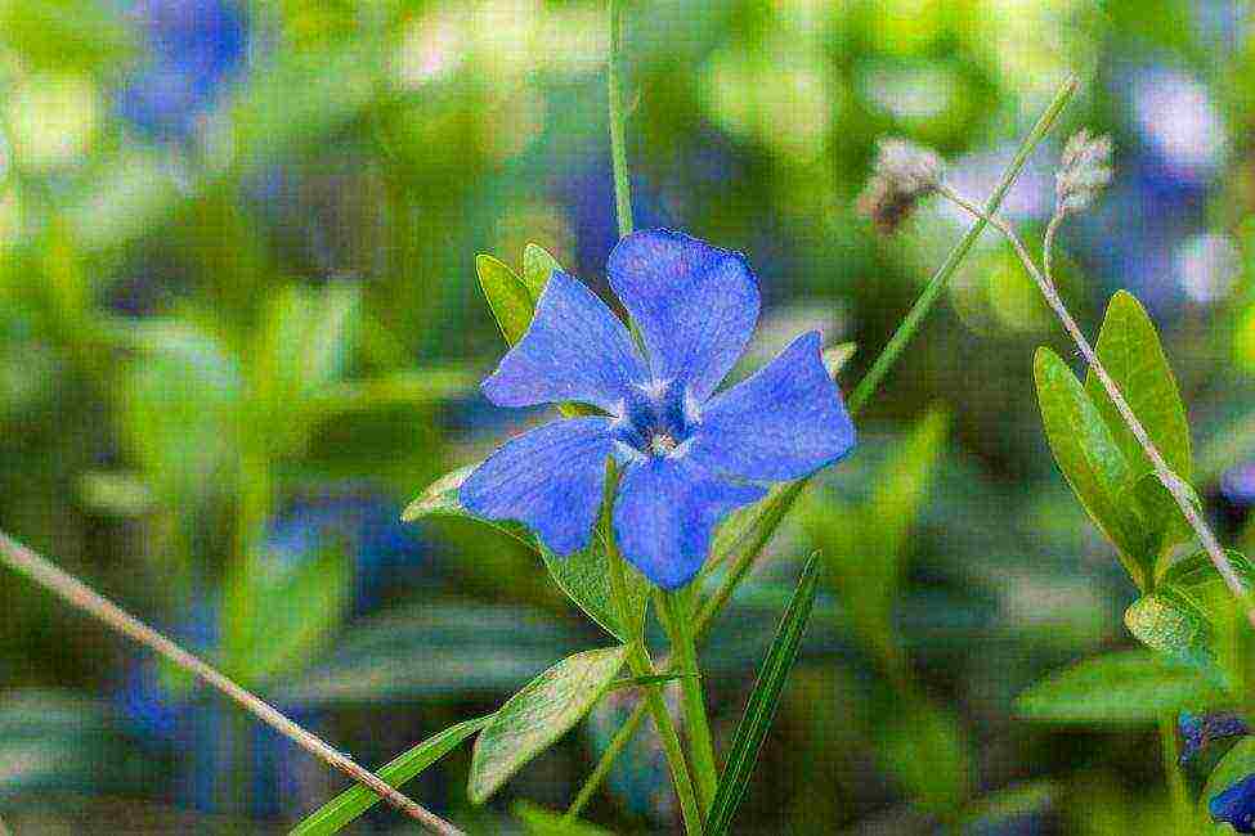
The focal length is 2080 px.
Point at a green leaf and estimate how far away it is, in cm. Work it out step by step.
Pixel: (762, 701)
Endpoints: (713, 835), (816, 552)
Apparent size = √((816 − 713)² + (835 − 552)²) = 301 px
Actual size ≈ 2.5 cm
Depth = focal length × actual size ÷ apparent size = 2080 × 2.5 ÷ 301 = 17.3 cm
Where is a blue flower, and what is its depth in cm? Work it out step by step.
Pixel: (654, 408)
Endpoints: (469, 508), (816, 335)
Apparent size = √((816 − 469)² + (508 − 335)²) = 388 px
Actual size ≈ 3.1 cm
Depth = focal length × actual size ÷ apparent size = 2080 × 3.1 ÷ 388 = 16.6 cm
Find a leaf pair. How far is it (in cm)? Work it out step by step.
Pixel: (1114, 443)
Endpoints: (1114, 296), (1144, 589)
Apparent size = √((1144 − 1114)² + (589 − 296)²) = 295 px
Actual size ≈ 2.5 cm
Depth = focal length × actual size ÷ apparent size = 2080 × 2.5 ÷ 295 = 17.6 cm
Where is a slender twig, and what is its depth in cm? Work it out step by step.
Pixel: (864, 387)
Endpoints: (586, 789), (1075, 84)
Apparent size = √((1075 − 586)² + (789 − 84)²) = 858 px
Actual size ≈ 7.4 cm
Depth = focal length × actual size ÷ apparent size = 2080 × 7.4 ÷ 858 = 17.9 cm
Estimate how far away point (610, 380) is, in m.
0.17
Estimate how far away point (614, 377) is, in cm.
17.5
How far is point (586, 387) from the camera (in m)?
0.17
